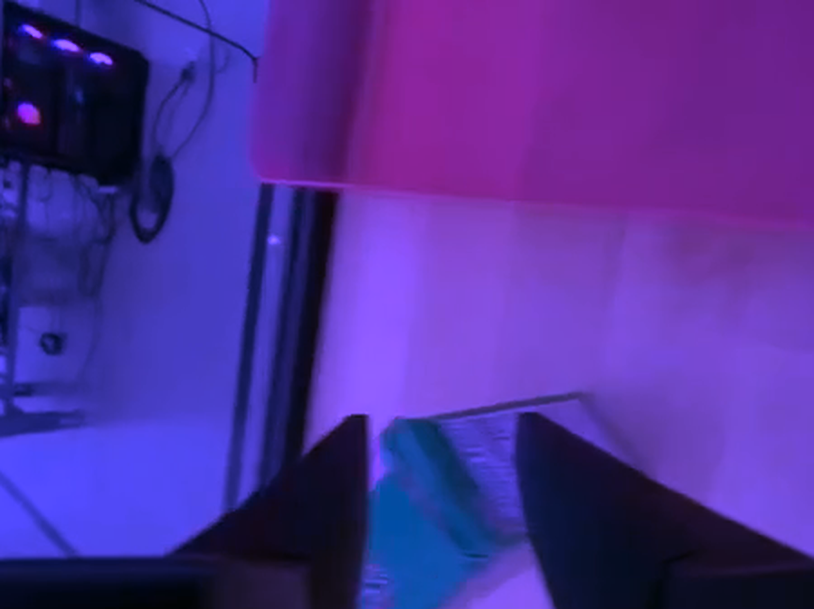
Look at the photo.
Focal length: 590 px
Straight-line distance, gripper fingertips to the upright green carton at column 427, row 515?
36 millimeters
